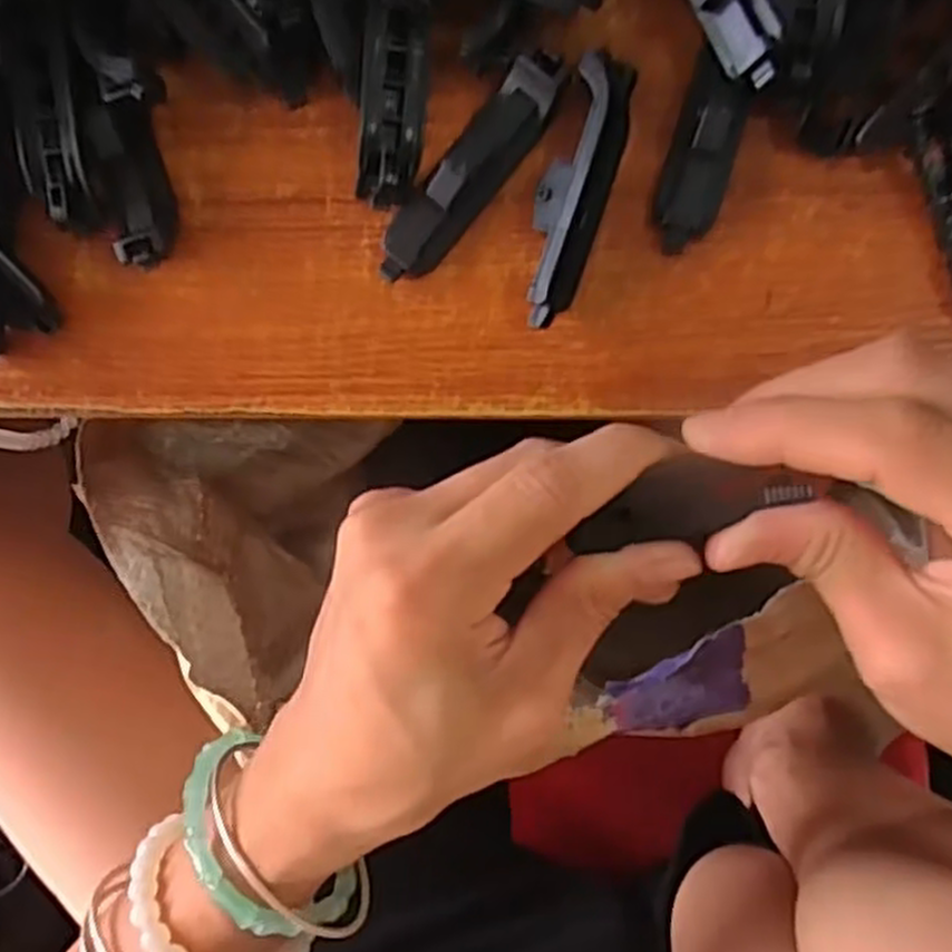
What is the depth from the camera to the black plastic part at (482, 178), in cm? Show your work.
Edge pixels: (558, 60), (388, 279)
True span across the view ≈ 8.0 cm
Apparent span = sqrt((558 - 388)^2 + (279 - 60)^2) = 277 px
Focal length ≈ 870 px
Distance from the camera = focal length * true span / apparent span = 870 * 8.0 / 277 = 25.1 cm
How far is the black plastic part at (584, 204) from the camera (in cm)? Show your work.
Edge pixels: (617, 62), (531, 325)
True span across the view ≈ 7.9 cm
Apparent span = sqrt((617 - 531)^2 + (325 - 62)^2) = 277 px
Distance from the camera = focal length * true span / apparent span = 870 * 7.9 / 277 = 24.8 cm
